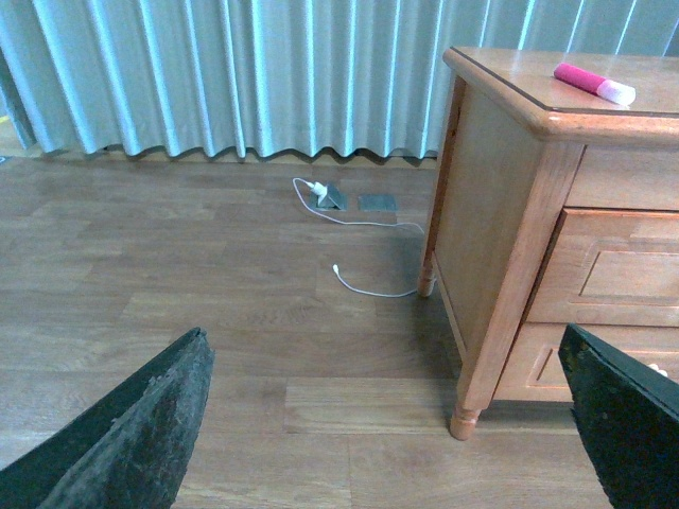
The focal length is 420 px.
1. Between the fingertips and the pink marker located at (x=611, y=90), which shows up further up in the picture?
The pink marker located at (x=611, y=90).
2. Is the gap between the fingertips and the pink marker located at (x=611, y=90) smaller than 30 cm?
No.
